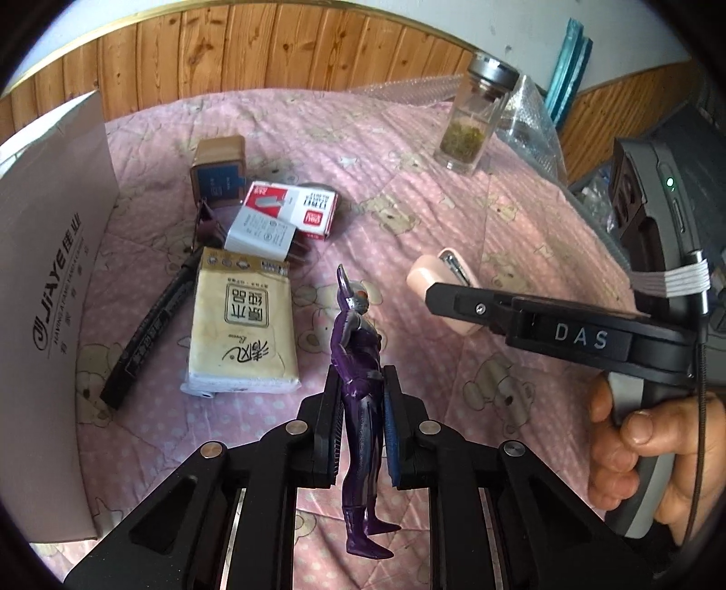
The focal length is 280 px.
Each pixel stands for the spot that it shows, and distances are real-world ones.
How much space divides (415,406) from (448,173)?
345 millimetres

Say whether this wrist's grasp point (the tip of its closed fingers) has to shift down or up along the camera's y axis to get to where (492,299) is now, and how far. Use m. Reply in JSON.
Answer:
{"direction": "up", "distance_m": 0.036}

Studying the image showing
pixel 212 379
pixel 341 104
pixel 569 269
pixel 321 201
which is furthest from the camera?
pixel 341 104

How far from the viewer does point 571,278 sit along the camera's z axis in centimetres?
28.0

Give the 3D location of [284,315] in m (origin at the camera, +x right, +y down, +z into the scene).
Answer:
(-0.039, 0.008, 0.142)

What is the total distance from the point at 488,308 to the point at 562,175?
2.894 ft

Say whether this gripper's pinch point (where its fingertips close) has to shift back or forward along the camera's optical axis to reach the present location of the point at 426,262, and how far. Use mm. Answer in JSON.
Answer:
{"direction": "forward", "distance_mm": 36}

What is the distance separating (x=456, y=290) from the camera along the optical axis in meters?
0.144

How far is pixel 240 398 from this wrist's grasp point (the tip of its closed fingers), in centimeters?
6.4

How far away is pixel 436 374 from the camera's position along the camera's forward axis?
0.547 feet

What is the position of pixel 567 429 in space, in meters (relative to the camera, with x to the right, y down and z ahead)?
(0.165, 0.101, 0.159)

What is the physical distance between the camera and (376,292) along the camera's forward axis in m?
0.193

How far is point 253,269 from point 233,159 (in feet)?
0.358

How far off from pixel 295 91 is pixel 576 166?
4.647ft

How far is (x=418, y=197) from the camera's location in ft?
0.924

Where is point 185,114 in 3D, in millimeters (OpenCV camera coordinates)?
(-292, -314, 325)

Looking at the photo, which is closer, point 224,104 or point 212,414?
point 212,414

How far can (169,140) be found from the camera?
269 mm

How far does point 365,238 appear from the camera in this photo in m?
0.223

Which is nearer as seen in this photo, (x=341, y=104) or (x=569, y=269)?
(x=569, y=269)

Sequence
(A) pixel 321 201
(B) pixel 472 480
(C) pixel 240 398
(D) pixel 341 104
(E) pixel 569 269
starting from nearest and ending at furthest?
(B) pixel 472 480 < (C) pixel 240 398 < (A) pixel 321 201 < (E) pixel 569 269 < (D) pixel 341 104

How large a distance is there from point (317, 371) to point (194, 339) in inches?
2.74

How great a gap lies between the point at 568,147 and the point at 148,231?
58.59 inches

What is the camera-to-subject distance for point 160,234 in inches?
7.08

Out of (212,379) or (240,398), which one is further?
(240,398)

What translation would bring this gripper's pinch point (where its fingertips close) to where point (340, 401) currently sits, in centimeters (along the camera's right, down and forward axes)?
(-0.7, 0.1, -3.6)

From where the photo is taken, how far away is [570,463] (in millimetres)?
141
